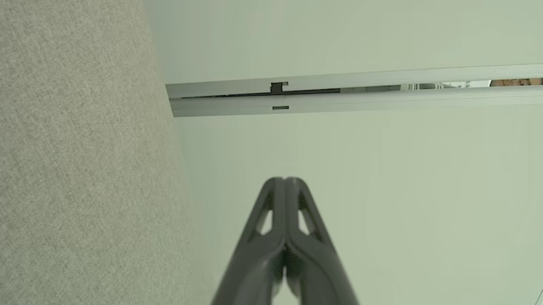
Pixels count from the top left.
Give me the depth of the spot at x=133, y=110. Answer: 323 millimetres.
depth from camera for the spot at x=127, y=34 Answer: 326 millimetres.
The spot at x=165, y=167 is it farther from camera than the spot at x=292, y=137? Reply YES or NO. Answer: NO.
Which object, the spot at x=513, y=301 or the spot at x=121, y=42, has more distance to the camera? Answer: The spot at x=513, y=301.
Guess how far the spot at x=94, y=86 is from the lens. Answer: 264 millimetres.
